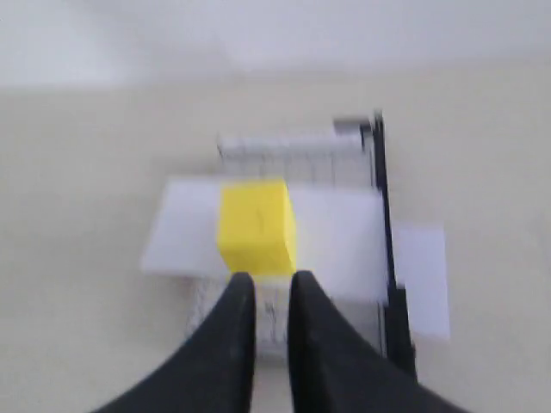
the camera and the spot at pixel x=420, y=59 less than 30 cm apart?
no
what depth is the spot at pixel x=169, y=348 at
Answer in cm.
42.5 cm
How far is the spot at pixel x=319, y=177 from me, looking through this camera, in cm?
45.4 cm
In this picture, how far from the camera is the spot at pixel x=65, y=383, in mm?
423 mm
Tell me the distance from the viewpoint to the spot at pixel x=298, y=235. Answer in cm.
42.3 cm
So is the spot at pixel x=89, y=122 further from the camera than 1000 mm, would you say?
no
